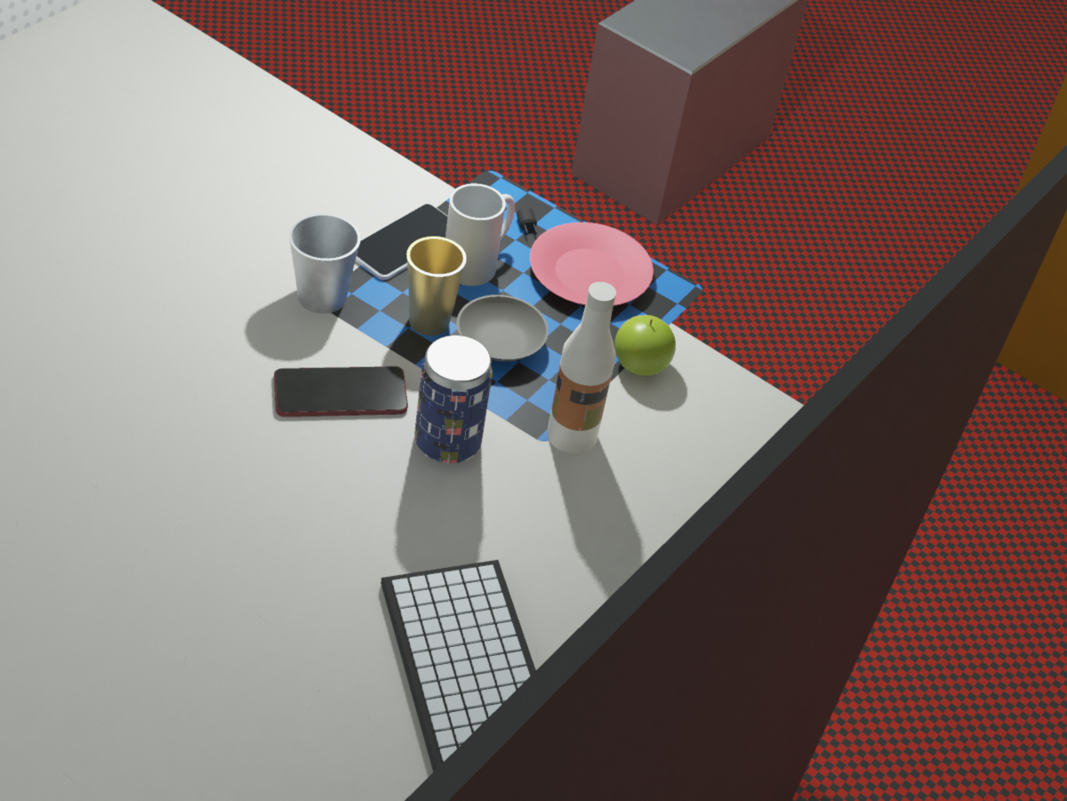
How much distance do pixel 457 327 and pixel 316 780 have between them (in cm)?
62.8

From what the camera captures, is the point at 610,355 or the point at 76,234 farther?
the point at 76,234

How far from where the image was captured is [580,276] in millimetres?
2123

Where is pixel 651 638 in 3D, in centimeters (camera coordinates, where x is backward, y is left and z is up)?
(-120.6, -8.7, -17.6)

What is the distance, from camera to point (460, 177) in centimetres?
347.8

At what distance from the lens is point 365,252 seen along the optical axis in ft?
6.88

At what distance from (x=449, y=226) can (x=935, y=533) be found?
1309mm

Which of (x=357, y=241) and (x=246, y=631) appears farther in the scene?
(x=357, y=241)

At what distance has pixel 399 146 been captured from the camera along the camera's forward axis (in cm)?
352.6

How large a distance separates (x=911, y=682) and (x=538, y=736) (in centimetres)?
175.0

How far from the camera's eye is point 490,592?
1.74 metres

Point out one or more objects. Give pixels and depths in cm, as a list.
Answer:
- plate (590, 262): 214.5 cm
- jar (453, 399): 179.4 cm

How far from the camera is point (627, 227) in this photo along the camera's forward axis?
3.43m

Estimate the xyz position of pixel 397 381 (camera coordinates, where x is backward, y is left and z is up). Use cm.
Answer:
(-194.7, 16.1, 2.3)

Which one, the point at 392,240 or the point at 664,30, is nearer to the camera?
the point at 392,240

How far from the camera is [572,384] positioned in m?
1.83

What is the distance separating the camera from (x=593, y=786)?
4.322ft

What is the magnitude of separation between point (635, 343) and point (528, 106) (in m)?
1.82
